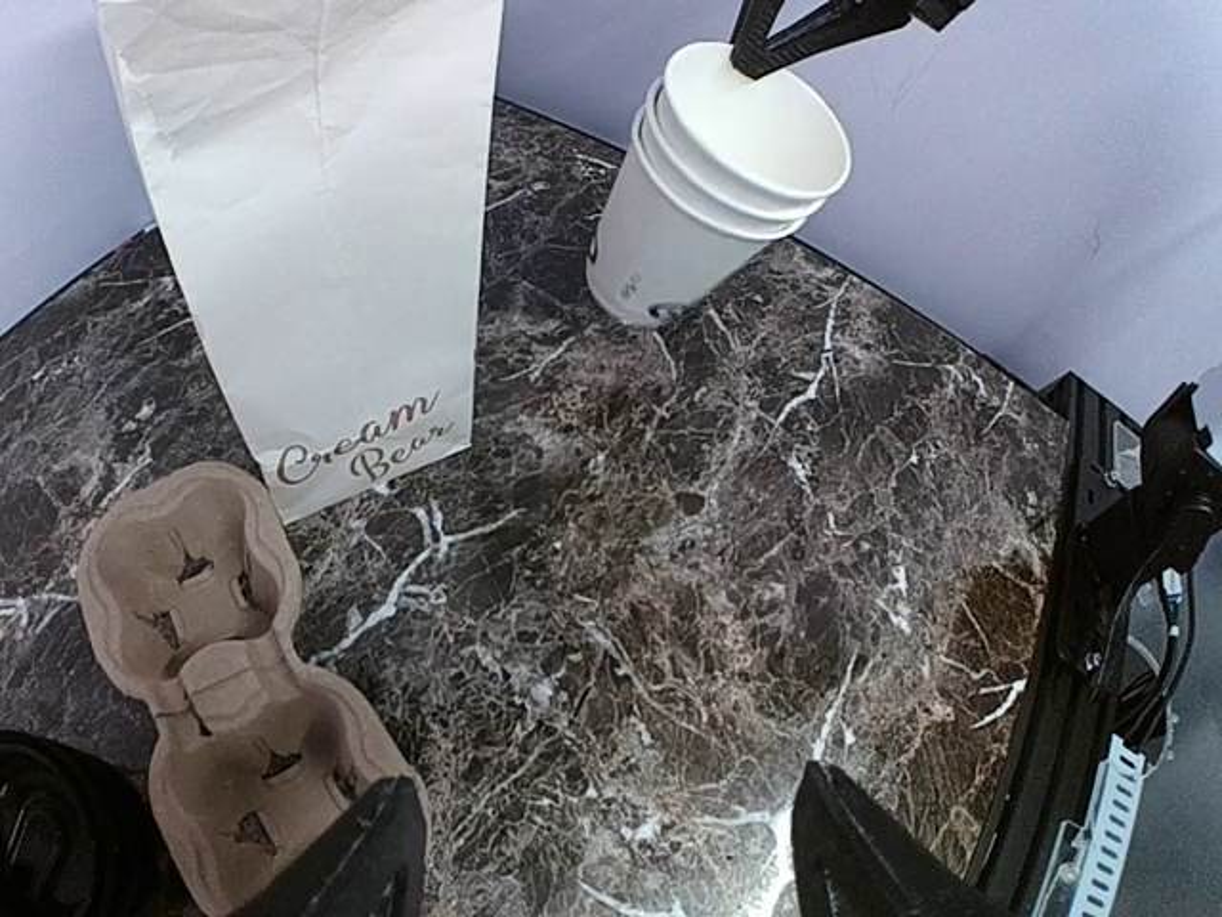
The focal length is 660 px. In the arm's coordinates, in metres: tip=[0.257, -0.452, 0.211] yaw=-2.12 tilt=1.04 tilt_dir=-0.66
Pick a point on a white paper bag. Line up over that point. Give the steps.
White paper bag: at (312, 132)
Going straight down, the gripper lands at: (524, 845)
Error right in the picture ≈ -0.088 m
Error up in the picture ≈ 0.165 m
Picture right, in the arm's axes = (cos(yaw), sin(yaw)) = (cos(-2.12), sin(-2.12)) = (-0.522, -0.853)
Picture up, in the arm's axes = (-sin(yaw), cos(yaw)) = (0.853, -0.522)
Move = error right × picture right + error up × picture up = -0.088 × (-0.522, -0.853) + 0.165 × (0.853, -0.522) = (0.187, -0.011) m
Target = tip + move = (0.257, -0.452) + (0.187, -0.011) = (0.444, -0.463) m
Length of the move = √(0.187² + (-0.011)²) = 0.187 m
Lined up already (within 0.02 m)? 0.187 ≥ 0.02, so no
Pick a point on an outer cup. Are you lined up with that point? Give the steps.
Outer cup: at (659, 253)
Going straight down, the gripper lands at: (524, 845)
Error right in the picture ≈ 0.037 m
Error up in the picture ≈ 0.221 m
Picture right, in the arm's axes = (cos(yaw), sin(yaw)) = (cos(-2.12), sin(-2.12)) = (-0.522, -0.853)
Picture up, in the arm's axes = (-sin(yaw), cos(yaw)) = (0.853, -0.522)
Move = error right × picture right + error up × picture up = 0.037 × (-0.522, -0.853) + 0.221 × (0.853, -0.522) = (0.169, -0.147) m
Target = tip + move = (0.257, -0.452) + (0.169, -0.147) = (0.426, -0.599) m
Length of the move = √(0.169² + (-0.147)²) = 0.224 m
Lined up (within 0.02 m)? 0.224 ≥ 0.02, so no
